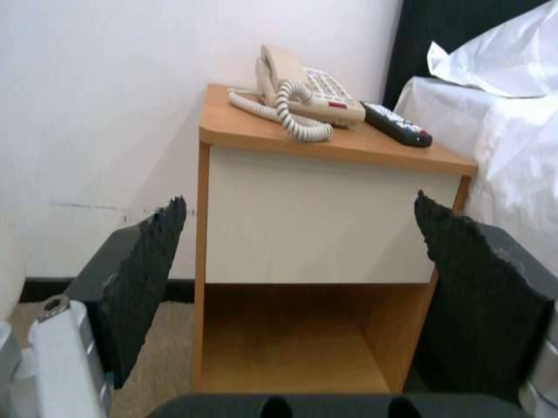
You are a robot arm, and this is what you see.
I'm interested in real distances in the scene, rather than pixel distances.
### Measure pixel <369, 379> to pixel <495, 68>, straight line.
Approximately 53.0 centimeters.

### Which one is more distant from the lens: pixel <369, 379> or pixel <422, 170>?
Pixel <369, 379>.

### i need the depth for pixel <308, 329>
Approximately 67.5 centimeters.

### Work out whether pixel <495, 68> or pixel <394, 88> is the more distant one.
Pixel <394, 88>.

